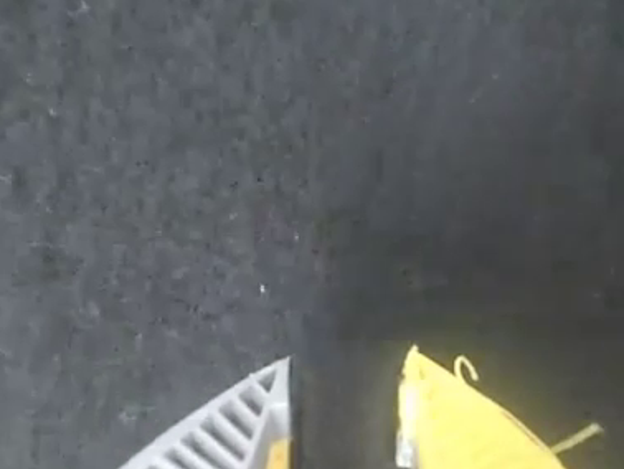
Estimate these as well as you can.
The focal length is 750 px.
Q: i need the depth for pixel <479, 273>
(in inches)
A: It's 5.2 in away.
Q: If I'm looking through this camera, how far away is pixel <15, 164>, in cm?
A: Maybe 13.3 cm.
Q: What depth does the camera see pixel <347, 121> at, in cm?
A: 12.8 cm.
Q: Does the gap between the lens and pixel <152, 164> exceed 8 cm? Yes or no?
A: Yes.
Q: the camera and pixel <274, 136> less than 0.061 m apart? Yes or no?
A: No.
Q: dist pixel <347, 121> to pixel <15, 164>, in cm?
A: They're about 5.7 cm apart.
